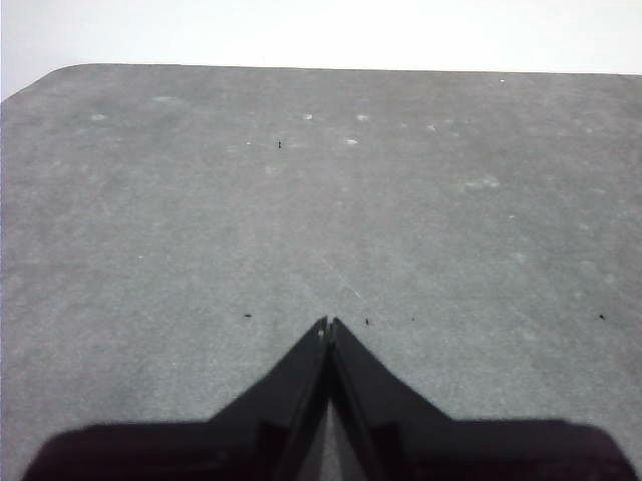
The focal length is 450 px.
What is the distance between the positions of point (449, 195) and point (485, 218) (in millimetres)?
42

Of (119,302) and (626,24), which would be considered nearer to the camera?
(119,302)

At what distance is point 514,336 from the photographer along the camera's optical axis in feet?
0.883

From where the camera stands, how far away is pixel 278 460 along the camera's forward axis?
67 millimetres

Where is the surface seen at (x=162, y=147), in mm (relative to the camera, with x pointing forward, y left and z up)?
(464, 169, 95)

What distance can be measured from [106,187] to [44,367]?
194 mm

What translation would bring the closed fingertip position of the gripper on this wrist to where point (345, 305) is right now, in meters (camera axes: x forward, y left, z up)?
(0.154, -0.011, -0.013)

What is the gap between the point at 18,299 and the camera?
28.4 centimetres

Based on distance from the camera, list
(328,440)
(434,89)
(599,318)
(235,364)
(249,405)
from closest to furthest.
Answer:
1. (249,405)
2. (328,440)
3. (235,364)
4. (599,318)
5. (434,89)

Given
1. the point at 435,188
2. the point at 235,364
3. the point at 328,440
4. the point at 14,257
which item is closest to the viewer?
the point at 328,440

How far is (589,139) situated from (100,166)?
1.661 ft

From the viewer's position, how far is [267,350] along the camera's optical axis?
25.6cm

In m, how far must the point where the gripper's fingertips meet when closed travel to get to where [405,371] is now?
0.129

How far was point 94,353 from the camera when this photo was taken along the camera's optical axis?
0.252 meters

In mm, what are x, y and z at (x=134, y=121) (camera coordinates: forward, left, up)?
(516, 218, 135)

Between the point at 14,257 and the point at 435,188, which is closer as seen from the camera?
the point at 14,257

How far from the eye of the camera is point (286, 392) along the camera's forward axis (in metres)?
0.088

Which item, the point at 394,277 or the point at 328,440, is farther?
the point at 394,277

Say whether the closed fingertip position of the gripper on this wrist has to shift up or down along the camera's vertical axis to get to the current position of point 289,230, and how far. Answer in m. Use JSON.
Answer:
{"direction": "up", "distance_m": 0.035}

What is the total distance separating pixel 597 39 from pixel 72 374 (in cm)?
78.9

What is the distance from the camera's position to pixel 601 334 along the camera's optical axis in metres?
0.272

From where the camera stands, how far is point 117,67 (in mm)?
681

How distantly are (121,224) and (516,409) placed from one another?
0.297 m

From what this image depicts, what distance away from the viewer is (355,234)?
13.68 inches

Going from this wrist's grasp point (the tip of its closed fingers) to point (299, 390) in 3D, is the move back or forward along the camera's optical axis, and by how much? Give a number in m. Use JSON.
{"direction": "back", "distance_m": 0.044}

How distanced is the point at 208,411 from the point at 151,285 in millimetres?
107

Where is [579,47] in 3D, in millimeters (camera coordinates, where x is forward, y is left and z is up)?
(691, -378, 294)
